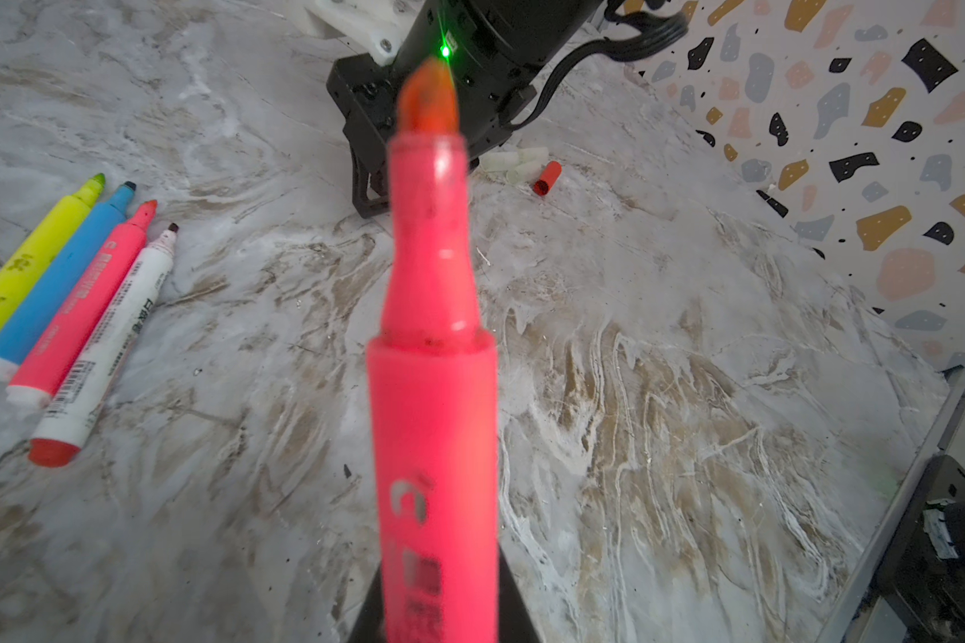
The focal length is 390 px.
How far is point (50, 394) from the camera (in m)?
0.166
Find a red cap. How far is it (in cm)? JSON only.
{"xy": [50, 453], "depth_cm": 15.6}
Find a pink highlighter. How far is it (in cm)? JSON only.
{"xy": [38, 379], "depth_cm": 16.5}
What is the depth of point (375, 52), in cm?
19.7
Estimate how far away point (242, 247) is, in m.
0.243
